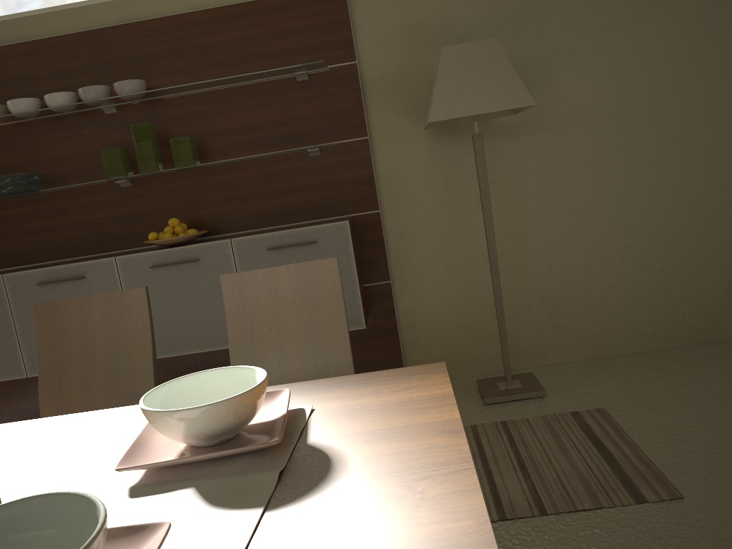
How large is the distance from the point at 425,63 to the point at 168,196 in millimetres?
1606

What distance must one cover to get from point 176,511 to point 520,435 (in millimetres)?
2150

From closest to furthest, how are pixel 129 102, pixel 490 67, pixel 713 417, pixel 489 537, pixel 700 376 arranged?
pixel 489 537
pixel 713 417
pixel 490 67
pixel 700 376
pixel 129 102

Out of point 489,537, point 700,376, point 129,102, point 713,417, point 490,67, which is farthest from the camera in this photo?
point 129,102

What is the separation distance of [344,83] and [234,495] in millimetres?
2834

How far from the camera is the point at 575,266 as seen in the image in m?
3.58

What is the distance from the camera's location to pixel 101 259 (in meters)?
3.29

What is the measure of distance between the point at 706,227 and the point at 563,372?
3.71 ft

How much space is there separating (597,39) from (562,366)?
181cm

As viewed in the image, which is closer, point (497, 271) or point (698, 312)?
point (497, 271)

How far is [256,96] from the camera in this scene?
137 inches

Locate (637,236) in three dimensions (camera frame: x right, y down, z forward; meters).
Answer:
(1.52, -0.21, 3.54)

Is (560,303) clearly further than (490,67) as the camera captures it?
Yes

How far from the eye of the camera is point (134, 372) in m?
1.86

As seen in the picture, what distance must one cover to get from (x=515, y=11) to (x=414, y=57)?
58cm

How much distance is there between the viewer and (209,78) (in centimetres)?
346

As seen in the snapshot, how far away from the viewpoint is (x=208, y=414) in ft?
3.49

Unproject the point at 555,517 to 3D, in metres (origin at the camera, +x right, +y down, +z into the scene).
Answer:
(0.65, 0.83, 2.16)

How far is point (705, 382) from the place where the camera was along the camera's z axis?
3.09 meters

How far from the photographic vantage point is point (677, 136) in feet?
11.3

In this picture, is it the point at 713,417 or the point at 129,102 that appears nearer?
the point at 713,417

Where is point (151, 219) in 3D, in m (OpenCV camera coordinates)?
(-1.21, -0.31, 3.60)

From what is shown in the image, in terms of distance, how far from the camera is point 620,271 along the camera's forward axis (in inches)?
141
